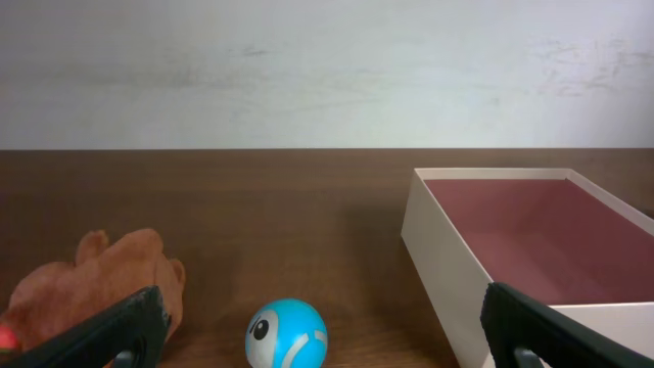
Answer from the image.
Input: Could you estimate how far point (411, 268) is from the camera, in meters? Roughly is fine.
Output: ~0.36 m
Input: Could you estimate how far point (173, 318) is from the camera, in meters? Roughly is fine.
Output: ~0.25 m
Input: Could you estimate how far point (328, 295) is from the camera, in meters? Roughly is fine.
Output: ~0.32 m
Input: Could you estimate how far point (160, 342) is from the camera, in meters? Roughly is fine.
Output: ~0.09 m
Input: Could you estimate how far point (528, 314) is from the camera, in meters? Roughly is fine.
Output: ~0.08 m
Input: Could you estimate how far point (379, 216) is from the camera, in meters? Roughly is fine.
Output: ~0.44 m
